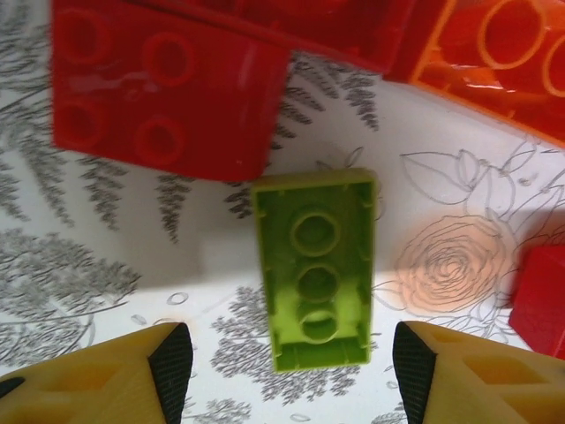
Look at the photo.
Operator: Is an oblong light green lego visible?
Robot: yes
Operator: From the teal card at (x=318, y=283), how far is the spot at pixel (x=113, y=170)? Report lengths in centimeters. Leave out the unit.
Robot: teal card not visible
